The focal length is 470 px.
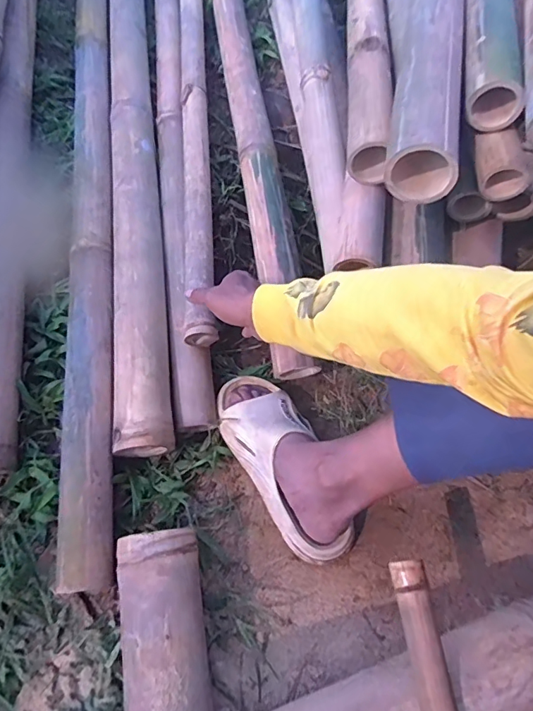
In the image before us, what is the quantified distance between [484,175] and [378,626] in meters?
0.546

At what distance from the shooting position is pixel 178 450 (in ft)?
2.195

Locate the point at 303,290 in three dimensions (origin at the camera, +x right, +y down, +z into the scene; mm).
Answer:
(35, -64, 457)

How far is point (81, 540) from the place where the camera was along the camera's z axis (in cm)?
55.6

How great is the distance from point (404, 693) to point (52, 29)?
1.196m

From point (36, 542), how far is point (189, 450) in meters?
0.222

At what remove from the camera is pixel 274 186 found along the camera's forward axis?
740 millimetres

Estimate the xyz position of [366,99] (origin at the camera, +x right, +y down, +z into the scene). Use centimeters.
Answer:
(12.2, -31.2, 56.3)

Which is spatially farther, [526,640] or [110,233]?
[110,233]

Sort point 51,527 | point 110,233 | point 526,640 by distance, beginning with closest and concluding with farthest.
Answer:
point 526,640 < point 51,527 < point 110,233

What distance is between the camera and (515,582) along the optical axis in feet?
2.025

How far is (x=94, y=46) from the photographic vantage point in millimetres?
858

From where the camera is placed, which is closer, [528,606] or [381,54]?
[528,606]

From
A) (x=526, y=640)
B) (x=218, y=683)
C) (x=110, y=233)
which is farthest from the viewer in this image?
(x=110, y=233)

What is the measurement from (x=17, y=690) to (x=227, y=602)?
24.6cm

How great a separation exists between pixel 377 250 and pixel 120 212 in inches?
16.67

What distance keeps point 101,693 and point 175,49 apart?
1007 millimetres

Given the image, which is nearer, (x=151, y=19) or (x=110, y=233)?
(x=110, y=233)

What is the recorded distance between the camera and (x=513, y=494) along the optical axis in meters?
0.669

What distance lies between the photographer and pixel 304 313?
1.465 ft

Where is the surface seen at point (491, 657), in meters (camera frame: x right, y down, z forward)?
(0.207, 0.279, 0.467)

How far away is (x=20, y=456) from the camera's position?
0.628m

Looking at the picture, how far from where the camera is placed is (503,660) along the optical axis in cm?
46.5
